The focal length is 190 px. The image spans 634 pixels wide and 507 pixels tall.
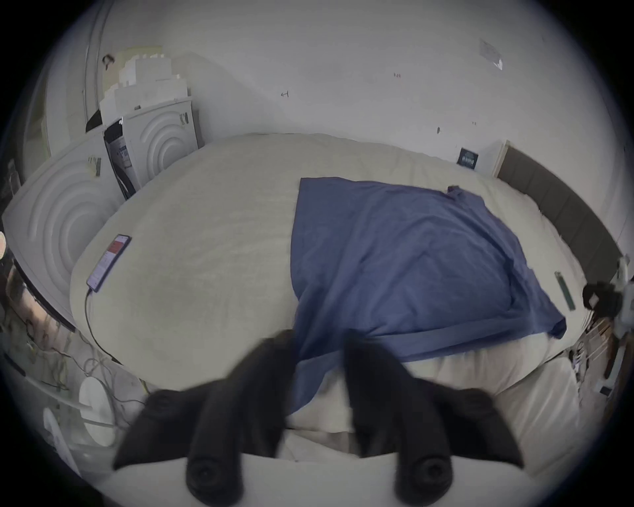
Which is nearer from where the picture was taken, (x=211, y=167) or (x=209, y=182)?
(x=209, y=182)

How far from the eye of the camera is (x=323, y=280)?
0.25 m

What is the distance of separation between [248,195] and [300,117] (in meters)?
0.86

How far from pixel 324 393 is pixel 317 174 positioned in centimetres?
50.2

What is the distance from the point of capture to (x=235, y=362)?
180mm

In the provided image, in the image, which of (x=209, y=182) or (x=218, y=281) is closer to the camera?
(x=218, y=281)

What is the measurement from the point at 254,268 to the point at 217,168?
0.48 metres

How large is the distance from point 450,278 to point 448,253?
0.06 m

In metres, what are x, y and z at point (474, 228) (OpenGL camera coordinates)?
(0.388, 0.063, -0.355)

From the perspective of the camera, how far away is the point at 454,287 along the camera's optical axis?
0.24 meters

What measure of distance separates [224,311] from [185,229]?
0.22 m

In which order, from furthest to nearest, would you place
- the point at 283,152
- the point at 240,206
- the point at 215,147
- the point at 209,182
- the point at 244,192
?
the point at 215,147, the point at 283,152, the point at 209,182, the point at 244,192, the point at 240,206

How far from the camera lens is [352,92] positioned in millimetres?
804

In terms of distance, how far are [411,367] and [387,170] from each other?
1.899 feet

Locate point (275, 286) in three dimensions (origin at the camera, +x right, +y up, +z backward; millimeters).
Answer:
(-56, -44, -250)

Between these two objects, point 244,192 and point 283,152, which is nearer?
point 244,192

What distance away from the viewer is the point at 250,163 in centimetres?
56.2

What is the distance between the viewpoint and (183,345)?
7.18 inches

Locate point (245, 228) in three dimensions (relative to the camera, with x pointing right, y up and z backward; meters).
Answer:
(-0.132, 0.047, -0.328)

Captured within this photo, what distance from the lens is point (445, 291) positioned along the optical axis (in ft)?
0.79

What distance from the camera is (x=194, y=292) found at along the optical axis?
0.769 feet

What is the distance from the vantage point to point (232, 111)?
0.90 meters

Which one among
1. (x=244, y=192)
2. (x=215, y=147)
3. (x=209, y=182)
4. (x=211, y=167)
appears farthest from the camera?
(x=215, y=147)
